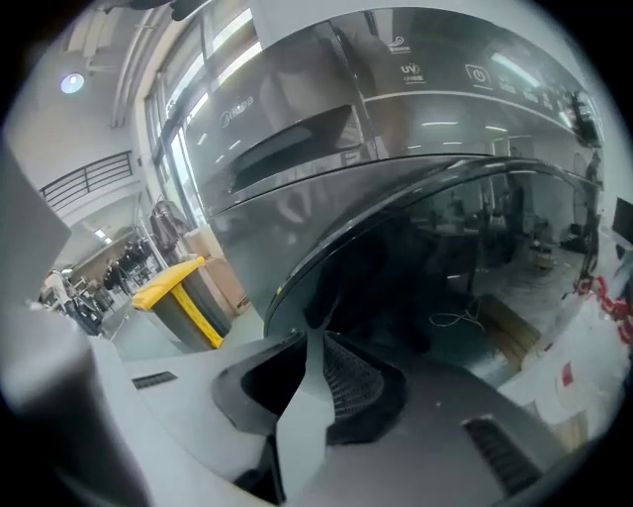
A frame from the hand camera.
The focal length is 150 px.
Q: I'd like the distance from the camera to the spot at (201, 292). Answer in a sentence.
A: That's 78 centimetres.
Q: how far is the spot at (276, 264) from the spot at (214, 217) in real life
Tell me briefly.
A: Just about 11 centimetres.
Q: The spot at (182, 289): less than 130 centimetres from camera? (yes/no)
A: Yes.
